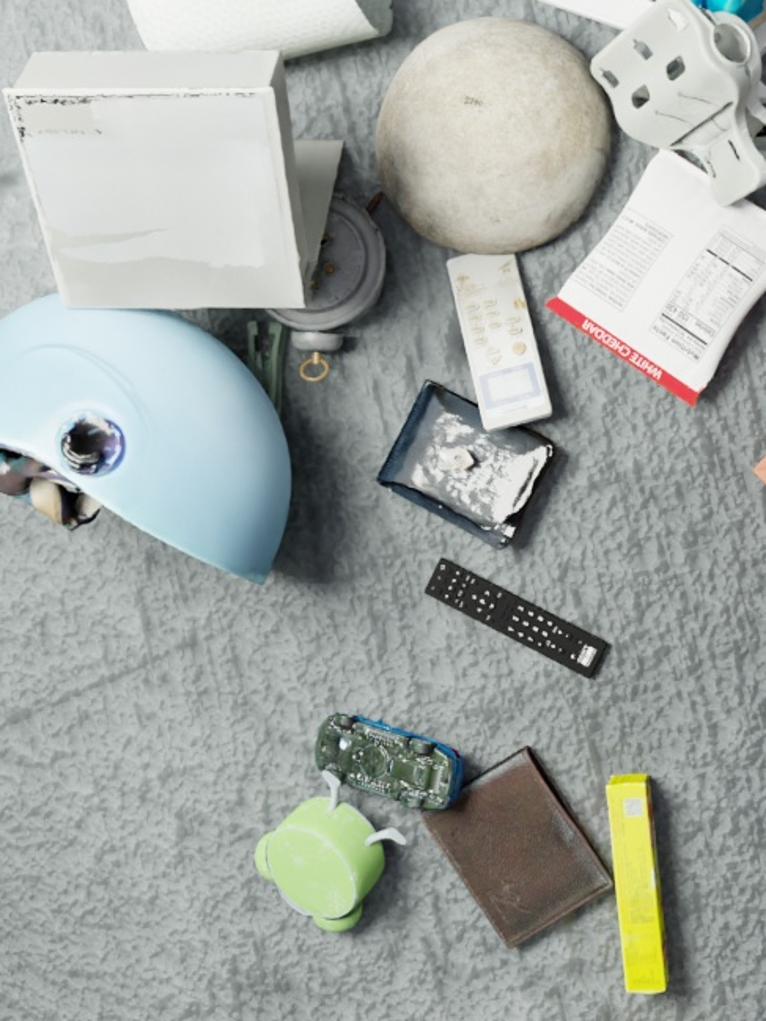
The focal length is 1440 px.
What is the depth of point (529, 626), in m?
1.065
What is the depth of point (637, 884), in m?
1.020
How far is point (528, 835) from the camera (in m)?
1.043
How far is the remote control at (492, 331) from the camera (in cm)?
105.9
